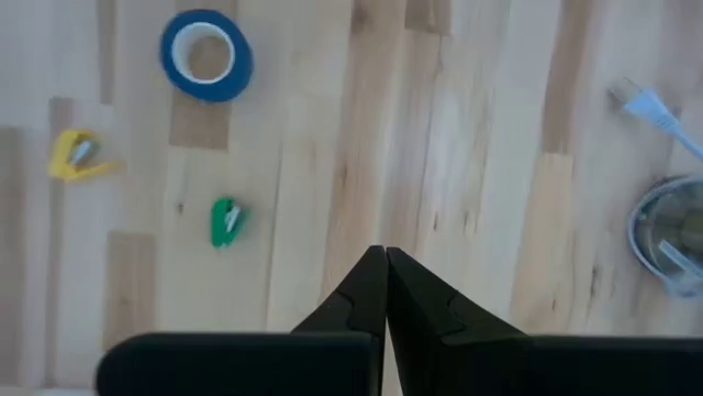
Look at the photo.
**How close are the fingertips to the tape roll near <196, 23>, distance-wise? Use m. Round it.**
About 0.24 metres from the tape roll near <196, 23>.

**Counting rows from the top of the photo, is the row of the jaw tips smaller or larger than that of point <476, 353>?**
The row number is smaller for the jaw tips.

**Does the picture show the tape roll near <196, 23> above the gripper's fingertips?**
Yes.

